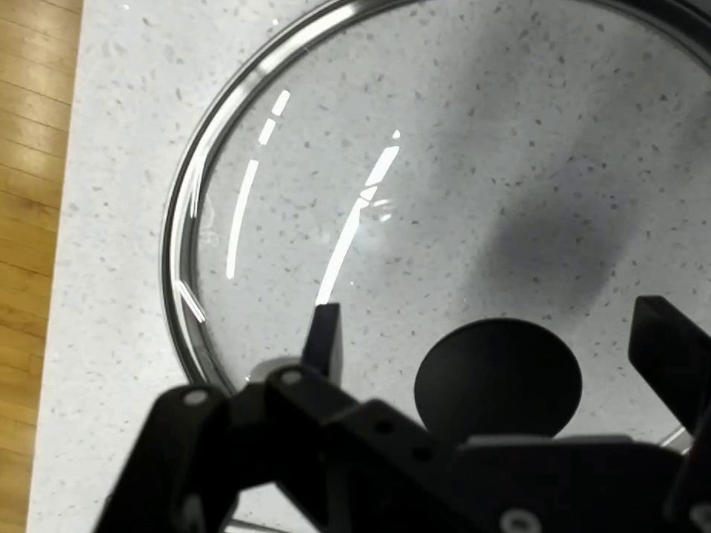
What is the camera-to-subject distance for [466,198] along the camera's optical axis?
225 millimetres

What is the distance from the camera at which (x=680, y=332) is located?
13.2 centimetres

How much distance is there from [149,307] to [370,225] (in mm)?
114

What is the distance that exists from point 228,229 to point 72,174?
0.224 ft

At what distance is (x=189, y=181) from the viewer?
0.761ft

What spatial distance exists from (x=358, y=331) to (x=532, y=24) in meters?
0.150

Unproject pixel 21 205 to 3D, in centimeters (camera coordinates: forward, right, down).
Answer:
(121.2, -72.1, -13.3)

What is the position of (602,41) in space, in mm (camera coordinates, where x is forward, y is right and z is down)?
(195, 92, -84)

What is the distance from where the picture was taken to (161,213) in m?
0.241

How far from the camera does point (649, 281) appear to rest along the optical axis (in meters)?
0.234

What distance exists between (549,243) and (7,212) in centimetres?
130.4

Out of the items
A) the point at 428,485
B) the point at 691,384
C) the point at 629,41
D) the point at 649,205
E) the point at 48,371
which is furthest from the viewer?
the point at 48,371

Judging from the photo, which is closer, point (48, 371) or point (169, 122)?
point (169, 122)

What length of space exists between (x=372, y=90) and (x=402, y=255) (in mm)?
71

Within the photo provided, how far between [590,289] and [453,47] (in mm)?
122

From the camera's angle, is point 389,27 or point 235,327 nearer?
point 389,27

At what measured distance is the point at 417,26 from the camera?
0.652 ft

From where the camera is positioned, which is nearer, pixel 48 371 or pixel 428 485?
pixel 428 485

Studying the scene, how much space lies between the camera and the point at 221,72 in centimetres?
21.3

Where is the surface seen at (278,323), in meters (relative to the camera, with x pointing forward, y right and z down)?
(0.259, -0.036, 0.027)

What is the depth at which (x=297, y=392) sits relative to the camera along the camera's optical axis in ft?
0.356

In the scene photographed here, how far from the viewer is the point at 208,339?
0.876 ft

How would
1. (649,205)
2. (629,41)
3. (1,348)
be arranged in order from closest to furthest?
(629,41), (649,205), (1,348)
